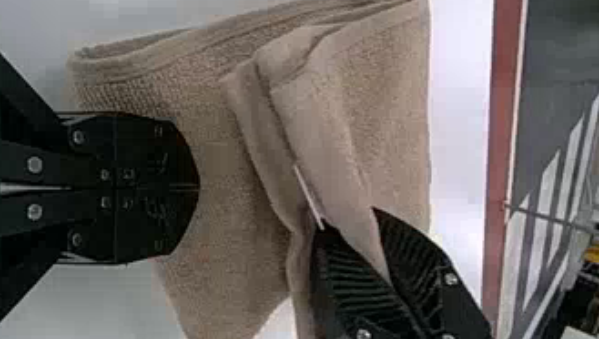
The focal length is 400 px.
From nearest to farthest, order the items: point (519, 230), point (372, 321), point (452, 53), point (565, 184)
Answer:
point (372, 321), point (452, 53), point (519, 230), point (565, 184)

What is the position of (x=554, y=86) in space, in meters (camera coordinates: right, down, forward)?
(2.405, -0.785, 3.557)

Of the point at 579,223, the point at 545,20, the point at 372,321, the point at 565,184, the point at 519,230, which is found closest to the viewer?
the point at 372,321

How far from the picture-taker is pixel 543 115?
3.532m

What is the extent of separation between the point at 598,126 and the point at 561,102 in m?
2.451

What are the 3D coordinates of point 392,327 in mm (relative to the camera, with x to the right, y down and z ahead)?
(37, 62, 151)

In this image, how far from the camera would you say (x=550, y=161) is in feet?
13.616

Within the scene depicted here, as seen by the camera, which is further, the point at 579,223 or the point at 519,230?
the point at 579,223

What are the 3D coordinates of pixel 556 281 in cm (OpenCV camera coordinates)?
(446.6, 194.5, 640.7)

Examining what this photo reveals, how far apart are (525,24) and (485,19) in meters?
2.794

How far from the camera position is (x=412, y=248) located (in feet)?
0.562

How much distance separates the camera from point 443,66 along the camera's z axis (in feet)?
1.287

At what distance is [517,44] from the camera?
2.695 m

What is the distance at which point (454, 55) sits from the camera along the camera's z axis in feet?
1.315

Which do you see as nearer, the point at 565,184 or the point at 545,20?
the point at 545,20

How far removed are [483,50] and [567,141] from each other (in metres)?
5.036

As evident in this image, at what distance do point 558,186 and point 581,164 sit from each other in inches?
44.01

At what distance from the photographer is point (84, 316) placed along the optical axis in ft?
0.715

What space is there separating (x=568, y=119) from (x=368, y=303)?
5169 millimetres

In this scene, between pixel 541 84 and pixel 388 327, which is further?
pixel 541 84

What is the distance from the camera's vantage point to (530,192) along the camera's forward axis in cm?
387.2

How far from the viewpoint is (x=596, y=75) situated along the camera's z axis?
4.747 metres

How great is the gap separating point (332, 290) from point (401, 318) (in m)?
0.029
